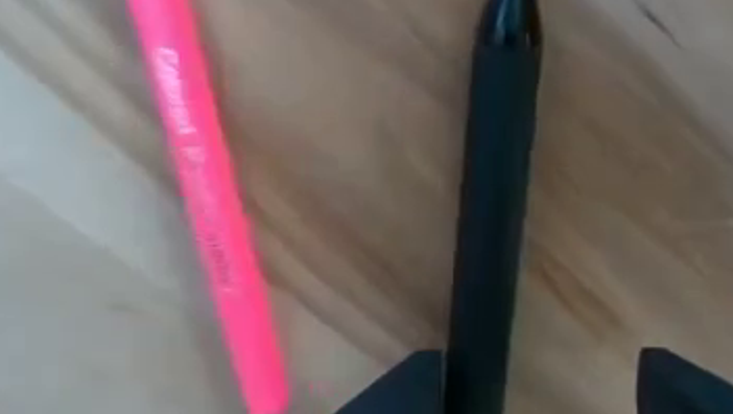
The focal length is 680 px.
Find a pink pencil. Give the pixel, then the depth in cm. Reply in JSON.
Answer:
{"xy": [195, 147], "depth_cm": 10.7}

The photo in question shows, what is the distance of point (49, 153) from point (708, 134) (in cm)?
10.1

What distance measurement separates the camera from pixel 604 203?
0.104m

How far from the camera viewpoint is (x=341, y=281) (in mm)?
111

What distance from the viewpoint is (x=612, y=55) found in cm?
10.0

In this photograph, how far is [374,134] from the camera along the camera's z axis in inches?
4.18

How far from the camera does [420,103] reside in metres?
0.105

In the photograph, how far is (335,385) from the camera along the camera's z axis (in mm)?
115

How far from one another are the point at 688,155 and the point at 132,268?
9.0 cm

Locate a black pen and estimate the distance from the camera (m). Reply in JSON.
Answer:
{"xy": [489, 197], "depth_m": 0.101}

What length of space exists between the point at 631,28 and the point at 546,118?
0.72 inches

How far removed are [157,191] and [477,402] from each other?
60 millimetres

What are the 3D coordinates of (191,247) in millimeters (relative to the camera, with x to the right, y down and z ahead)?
(-27, 7, 113)

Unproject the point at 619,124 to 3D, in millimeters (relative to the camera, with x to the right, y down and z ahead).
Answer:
(39, -13, 102)

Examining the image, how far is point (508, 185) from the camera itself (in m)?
0.101

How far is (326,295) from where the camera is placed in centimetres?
11.2
